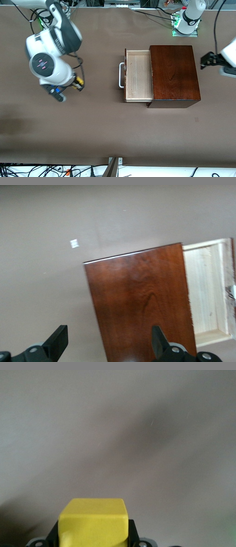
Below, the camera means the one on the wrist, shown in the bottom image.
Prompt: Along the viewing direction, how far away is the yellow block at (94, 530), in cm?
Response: 12.4 cm

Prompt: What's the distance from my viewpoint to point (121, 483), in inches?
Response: 17.6 in

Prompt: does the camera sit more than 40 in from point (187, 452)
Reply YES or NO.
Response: NO

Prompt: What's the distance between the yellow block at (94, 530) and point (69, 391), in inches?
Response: 12.8 in

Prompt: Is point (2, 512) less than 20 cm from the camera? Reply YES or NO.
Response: NO

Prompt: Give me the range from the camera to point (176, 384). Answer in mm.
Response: 411 mm

